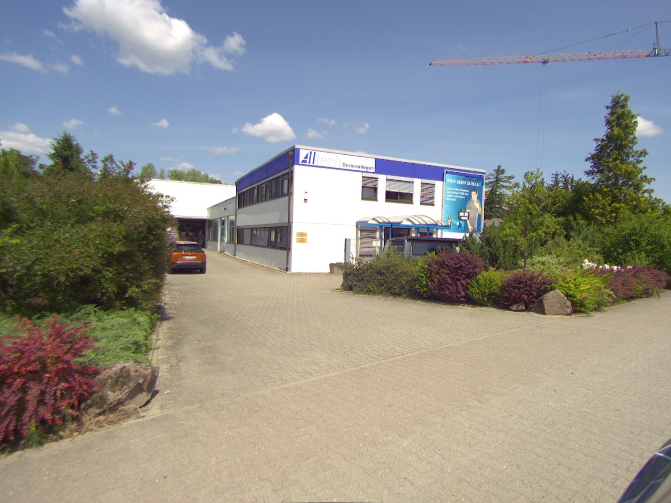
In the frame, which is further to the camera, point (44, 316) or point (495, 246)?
point (495, 246)

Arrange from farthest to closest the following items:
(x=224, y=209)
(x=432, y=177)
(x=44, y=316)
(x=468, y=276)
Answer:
(x=224, y=209), (x=432, y=177), (x=468, y=276), (x=44, y=316)

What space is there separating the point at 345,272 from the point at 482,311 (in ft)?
17.1

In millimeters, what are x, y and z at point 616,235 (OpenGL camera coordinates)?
(11113, 594, -16531)

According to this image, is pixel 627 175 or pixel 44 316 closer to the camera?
pixel 44 316

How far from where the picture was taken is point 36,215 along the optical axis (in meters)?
5.79

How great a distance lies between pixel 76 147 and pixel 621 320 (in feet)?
181

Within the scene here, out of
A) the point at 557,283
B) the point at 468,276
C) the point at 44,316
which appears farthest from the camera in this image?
the point at 468,276

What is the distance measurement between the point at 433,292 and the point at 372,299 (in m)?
1.68

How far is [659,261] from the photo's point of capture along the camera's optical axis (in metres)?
16.0

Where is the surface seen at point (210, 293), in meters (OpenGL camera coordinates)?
(-3.68, -1.19, -12.27)

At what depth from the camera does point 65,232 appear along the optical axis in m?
5.80

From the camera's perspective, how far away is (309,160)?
860 inches

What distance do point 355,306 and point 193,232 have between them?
54062 mm

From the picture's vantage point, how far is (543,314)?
29.7ft

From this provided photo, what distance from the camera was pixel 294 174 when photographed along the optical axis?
21.6 metres

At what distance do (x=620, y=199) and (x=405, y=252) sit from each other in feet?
42.1

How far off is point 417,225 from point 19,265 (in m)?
20.3

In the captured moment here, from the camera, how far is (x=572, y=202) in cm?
2275

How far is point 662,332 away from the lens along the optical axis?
23.8ft

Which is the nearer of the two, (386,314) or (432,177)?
(386,314)

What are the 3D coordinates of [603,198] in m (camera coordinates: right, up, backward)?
(13.01, 2.46, -20.29)

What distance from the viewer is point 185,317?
8047 mm
